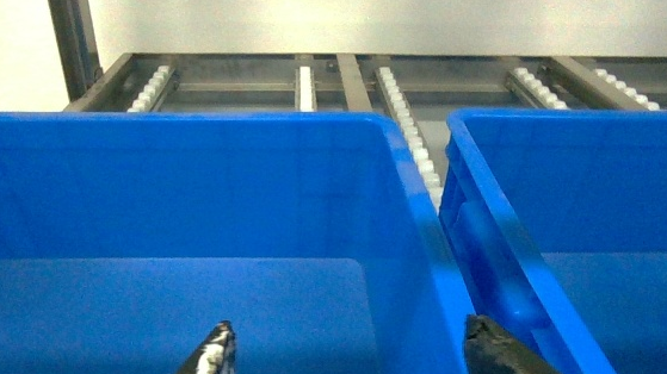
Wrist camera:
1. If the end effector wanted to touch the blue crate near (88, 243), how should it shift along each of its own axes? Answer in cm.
22.4 centimeters to the left, then 18.1 centimeters down, then 32.7 centimeters forward.
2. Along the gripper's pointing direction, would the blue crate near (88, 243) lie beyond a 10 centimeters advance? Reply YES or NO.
YES.
